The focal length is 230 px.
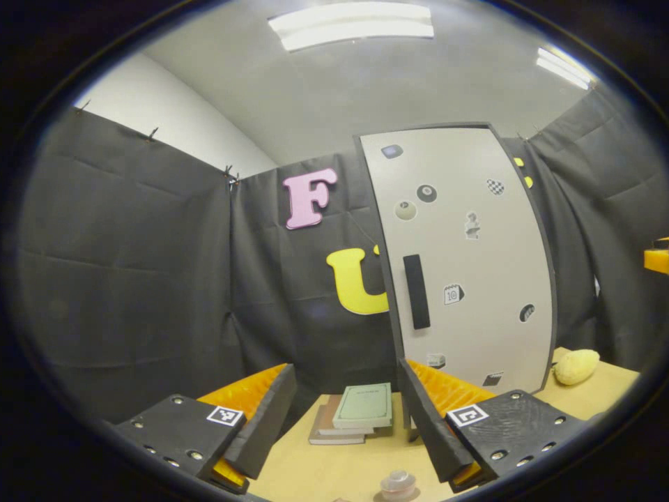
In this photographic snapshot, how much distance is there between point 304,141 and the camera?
248.6 centimetres

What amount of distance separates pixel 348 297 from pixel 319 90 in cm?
212.9

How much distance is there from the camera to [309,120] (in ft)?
6.890

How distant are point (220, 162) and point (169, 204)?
107.7 centimetres

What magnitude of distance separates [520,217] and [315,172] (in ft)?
3.427

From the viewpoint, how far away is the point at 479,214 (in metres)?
0.432

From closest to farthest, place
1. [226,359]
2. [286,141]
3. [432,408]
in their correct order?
1. [432,408]
2. [226,359]
3. [286,141]

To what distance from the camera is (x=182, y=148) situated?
1.200 metres

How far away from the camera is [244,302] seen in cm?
102.1

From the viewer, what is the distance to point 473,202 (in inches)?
17.35

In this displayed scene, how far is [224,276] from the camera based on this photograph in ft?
3.466

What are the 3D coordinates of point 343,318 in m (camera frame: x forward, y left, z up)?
(0.931, -0.039, -0.337)

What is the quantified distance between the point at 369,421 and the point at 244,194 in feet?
4.536

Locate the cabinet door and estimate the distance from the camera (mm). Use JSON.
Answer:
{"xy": [466, 259], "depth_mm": 426}

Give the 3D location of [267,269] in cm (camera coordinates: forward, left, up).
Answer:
(105.6, 33.1, -10.2)

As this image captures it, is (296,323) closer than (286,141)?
Yes

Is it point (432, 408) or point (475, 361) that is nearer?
point (432, 408)

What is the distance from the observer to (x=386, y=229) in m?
0.482
